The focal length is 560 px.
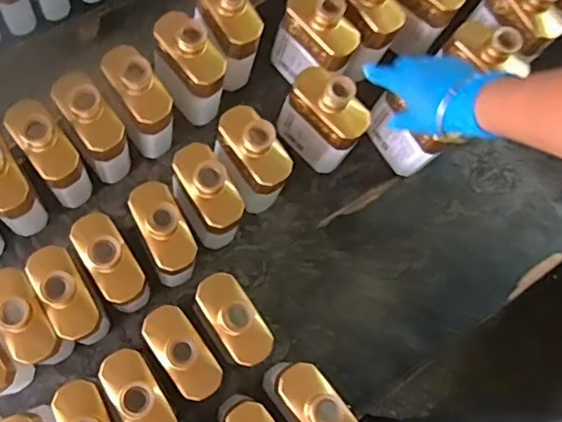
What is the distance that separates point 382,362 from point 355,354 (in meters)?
0.041

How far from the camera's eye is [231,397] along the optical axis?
740 mm

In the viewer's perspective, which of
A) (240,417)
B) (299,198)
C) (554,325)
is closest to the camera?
(240,417)

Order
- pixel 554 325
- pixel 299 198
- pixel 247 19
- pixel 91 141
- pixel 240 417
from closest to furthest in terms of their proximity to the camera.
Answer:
pixel 240 417
pixel 91 141
pixel 247 19
pixel 299 198
pixel 554 325

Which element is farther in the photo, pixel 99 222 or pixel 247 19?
pixel 247 19

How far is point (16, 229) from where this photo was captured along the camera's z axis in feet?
2.401

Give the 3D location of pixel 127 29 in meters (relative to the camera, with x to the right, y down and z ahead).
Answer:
(-0.346, -0.407, 1.232)

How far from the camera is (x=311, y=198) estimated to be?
0.848 meters

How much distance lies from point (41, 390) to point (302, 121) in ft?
1.672

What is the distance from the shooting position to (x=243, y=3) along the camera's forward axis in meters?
0.746

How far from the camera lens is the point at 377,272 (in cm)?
83.3

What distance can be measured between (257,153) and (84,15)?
23.79 inches

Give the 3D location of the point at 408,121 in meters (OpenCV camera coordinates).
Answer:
(0.131, -0.093, 0.613)

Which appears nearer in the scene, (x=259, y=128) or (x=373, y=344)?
(x=259, y=128)

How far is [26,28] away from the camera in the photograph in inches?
39.23

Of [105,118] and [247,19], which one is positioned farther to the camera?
[247,19]

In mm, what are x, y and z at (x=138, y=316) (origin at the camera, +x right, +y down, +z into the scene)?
(-199, 148, 755)

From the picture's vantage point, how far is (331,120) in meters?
0.743

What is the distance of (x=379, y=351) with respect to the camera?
2.672 feet

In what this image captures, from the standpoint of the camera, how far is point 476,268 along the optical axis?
885 mm

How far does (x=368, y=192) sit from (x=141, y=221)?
369 mm

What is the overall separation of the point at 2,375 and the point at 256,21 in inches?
21.72

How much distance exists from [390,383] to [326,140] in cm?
34.9
